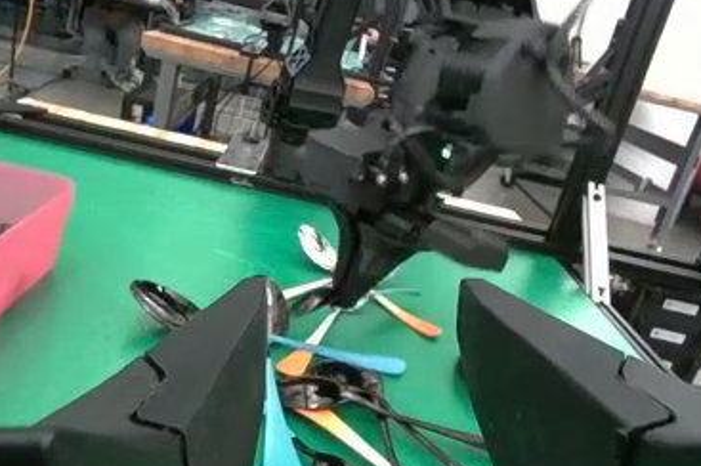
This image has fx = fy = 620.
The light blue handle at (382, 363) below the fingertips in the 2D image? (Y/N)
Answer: Y
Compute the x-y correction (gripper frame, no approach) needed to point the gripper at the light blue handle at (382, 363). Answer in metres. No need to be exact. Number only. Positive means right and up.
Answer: 0.04, -0.20
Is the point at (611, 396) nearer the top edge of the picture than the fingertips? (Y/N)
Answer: N
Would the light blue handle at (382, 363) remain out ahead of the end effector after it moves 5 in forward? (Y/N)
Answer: Y
